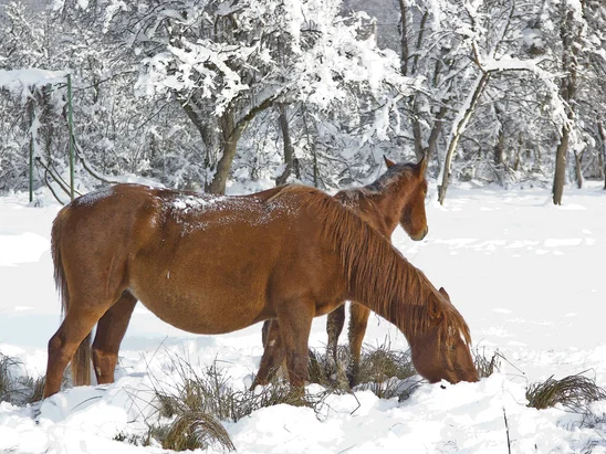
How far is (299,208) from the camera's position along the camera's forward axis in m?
8.55

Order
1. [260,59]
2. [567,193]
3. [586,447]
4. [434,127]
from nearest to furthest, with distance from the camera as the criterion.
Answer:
1. [586,447]
2. [260,59]
3. [434,127]
4. [567,193]

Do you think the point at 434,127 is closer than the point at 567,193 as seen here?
Yes

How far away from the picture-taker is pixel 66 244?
8.13 meters

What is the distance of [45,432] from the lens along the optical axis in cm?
596

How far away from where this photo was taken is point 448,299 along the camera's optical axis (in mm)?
8668

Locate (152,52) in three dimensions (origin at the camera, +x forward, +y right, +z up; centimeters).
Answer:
(2620, -303, 350)

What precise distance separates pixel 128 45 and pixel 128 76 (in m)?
4.69

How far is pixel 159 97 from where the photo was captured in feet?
85.9

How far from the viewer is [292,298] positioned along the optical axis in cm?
810

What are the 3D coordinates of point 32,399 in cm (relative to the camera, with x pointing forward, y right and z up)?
(878, -182, -116)

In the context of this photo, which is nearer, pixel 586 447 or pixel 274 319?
pixel 586 447

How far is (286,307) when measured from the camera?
8.12 meters

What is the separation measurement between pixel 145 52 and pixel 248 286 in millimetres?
18601

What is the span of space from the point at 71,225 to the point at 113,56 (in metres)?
21.3

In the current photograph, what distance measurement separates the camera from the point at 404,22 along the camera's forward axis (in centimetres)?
4289

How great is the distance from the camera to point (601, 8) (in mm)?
43021

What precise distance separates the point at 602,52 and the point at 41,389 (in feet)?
119

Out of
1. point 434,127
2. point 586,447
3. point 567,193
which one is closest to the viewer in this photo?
point 586,447

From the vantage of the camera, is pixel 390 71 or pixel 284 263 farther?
pixel 390 71

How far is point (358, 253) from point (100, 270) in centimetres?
164

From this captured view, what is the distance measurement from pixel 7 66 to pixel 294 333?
166 feet

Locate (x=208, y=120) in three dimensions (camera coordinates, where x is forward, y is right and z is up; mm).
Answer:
(27055, -1958, 2199)
